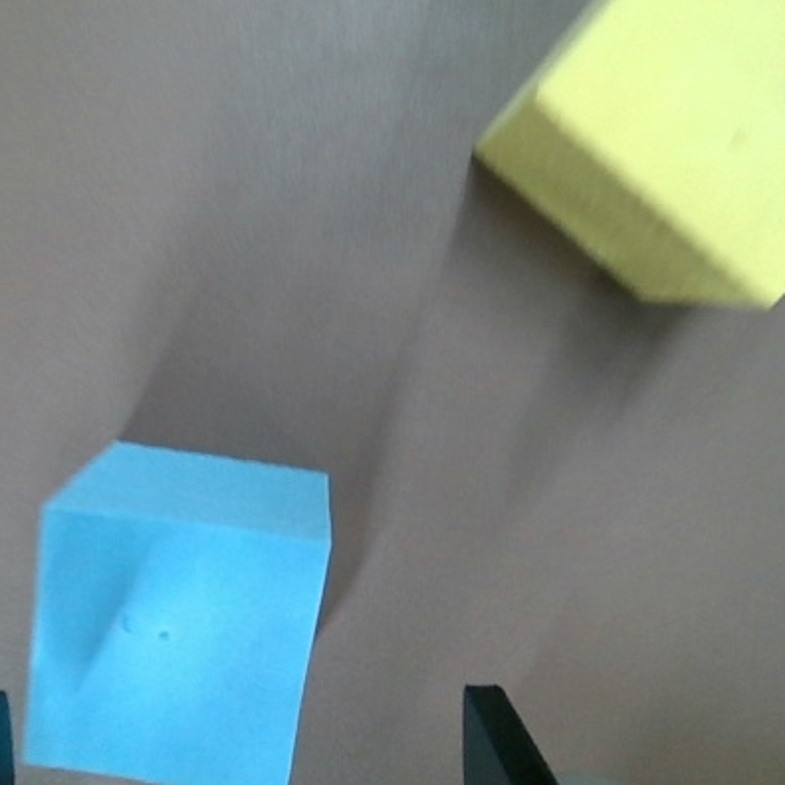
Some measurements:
Which way should I push the yellow block located at (722, 112) to get it farther from the light blue block located at (185, 560): right or left, from the camera's view?
[A] left
[B] right
[B] right
Would lifting the yellow block located at (722, 112) straight up in the picture leave it on the left side of the image?
[A] no
[B] yes
[A] no
Could the gripper sweep through the whole right half of the photo and hit the light blue block located at (185, 560)?
[A] no
[B] yes
[A] no
